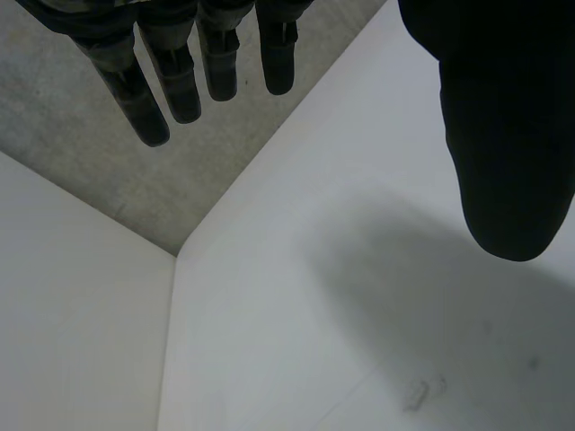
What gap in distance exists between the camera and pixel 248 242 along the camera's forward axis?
17.72 inches

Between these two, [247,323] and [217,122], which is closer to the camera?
[247,323]

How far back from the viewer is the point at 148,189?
0.67 metres

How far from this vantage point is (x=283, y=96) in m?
0.66

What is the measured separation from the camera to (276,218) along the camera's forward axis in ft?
1.39

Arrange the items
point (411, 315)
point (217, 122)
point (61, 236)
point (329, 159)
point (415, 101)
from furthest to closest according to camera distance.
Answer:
point (217, 122)
point (61, 236)
point (329, 159)
point (415, 101)
point (411, 315)

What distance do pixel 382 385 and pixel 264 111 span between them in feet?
1.86

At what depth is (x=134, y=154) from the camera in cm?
64.1

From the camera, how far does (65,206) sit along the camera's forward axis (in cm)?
59.0

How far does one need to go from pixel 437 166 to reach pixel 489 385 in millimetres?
153

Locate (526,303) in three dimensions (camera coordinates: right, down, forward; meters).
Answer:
(0.106, 0.038, 0.156)

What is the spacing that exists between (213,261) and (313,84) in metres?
0.38

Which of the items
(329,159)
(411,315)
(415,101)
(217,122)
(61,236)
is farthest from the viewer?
(217,122)

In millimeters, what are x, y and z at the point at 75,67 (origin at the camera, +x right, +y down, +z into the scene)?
(-347, -246, 570)

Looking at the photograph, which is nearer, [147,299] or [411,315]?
[411,315]

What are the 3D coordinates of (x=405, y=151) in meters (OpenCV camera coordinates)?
(0.098, -0.057, 0.296)

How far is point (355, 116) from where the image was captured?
0.42 m

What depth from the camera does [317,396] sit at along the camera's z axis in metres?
0.22

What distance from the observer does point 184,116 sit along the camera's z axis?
165 millimetres

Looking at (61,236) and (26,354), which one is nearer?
(26,354)

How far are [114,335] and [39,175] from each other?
35.5 cm

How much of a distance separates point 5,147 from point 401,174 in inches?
25.70

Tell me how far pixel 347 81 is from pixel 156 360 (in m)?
0.47
